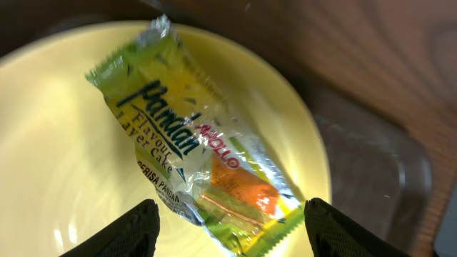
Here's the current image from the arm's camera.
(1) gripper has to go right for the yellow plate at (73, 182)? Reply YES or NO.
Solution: NO.
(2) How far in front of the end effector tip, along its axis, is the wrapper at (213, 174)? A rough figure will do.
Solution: 1 in more.
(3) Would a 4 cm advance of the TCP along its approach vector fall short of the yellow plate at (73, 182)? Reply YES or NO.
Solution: NO.
